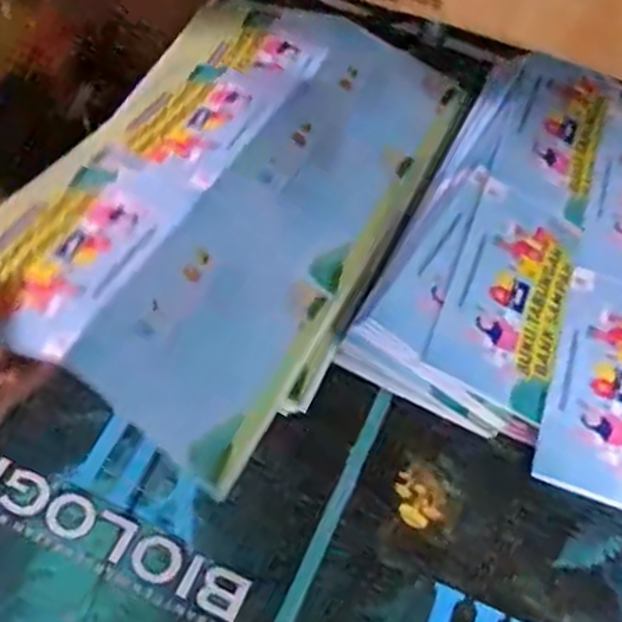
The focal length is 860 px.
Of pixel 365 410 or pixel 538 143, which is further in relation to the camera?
pixel 538 143

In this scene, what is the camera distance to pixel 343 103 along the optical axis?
24.83 inches

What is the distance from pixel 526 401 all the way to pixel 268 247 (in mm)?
188

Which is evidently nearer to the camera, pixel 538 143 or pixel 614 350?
pixel 614 350

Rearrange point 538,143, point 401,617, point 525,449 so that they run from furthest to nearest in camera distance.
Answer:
1. point 538,143
2. point 525,449
3. point 401,617

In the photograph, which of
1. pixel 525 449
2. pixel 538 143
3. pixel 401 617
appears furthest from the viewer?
pixel 538 143

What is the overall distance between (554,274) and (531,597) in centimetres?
21.0

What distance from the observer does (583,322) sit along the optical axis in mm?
571

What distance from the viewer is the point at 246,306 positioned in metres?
0.496

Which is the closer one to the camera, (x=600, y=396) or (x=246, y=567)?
(x=246, y=567)

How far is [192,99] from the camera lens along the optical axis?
60.4 cm

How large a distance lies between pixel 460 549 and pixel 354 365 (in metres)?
0.123

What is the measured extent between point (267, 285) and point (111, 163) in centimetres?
13.3

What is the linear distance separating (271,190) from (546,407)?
8.71 inches

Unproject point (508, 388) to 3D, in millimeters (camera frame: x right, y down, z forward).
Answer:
(124, 48, 544)

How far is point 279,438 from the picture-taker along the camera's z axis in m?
0.526

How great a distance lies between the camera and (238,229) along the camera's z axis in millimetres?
520

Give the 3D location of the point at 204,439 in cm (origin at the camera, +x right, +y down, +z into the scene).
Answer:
(-5.5, 6.6, 45.2)

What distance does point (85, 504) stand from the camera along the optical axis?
0.502 metres

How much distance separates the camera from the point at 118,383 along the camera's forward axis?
17.09 inches

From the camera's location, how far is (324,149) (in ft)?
1.956

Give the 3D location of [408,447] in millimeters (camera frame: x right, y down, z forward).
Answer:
(60, 83, 532)

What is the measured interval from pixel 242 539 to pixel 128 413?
0.114m
